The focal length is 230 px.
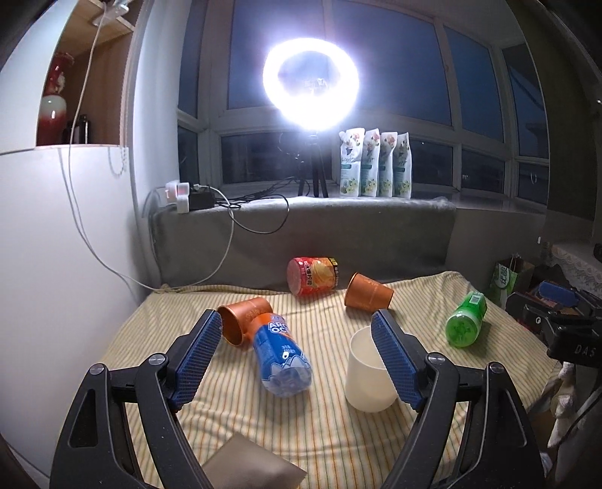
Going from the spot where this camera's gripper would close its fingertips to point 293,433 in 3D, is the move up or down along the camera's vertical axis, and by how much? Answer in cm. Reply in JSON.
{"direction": "down", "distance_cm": 17.6}

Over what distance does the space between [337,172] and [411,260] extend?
80.4 centimetres

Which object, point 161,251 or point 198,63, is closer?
point 161,251

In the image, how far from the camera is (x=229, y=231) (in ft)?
1.747

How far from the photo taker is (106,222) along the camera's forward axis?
15.46 inches

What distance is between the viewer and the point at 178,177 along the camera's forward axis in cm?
76.7

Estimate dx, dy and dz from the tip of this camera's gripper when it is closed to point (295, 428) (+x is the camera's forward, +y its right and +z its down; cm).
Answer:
(8.3, -0.1, 17.4)

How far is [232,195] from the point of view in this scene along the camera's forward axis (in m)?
1.211

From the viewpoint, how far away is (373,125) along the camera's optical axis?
115.8 centimetres

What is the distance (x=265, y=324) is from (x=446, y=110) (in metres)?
1.746

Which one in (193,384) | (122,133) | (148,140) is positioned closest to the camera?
(193,384)

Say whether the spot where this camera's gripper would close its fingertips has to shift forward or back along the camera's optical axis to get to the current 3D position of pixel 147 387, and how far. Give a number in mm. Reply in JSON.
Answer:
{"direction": "back", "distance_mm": 74}

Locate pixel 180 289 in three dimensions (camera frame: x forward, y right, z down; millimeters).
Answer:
(546, -302, 100)

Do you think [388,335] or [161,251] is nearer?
[388,335]

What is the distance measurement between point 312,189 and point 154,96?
59.4 centimetres

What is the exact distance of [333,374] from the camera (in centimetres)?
29.8

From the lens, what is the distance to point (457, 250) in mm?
602

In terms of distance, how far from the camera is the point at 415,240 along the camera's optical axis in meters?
0.578

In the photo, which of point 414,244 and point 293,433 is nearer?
point 293,433

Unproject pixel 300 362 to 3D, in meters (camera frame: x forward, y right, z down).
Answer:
(0.255, 0.004, 0.134)

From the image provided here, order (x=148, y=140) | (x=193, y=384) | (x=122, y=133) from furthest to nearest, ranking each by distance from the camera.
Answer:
(x=148, y=140) > (x=122, y=133) > (x=193, y=384)

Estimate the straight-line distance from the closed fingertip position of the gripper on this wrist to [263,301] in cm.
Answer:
28.8

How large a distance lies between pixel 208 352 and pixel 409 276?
0.624 metres

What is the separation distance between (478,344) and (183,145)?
128.9 cm

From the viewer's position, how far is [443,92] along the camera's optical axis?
1102mm

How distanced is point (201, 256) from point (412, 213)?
55.4 cm

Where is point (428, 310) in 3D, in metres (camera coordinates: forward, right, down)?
(0.419, 0.276, 0.126)
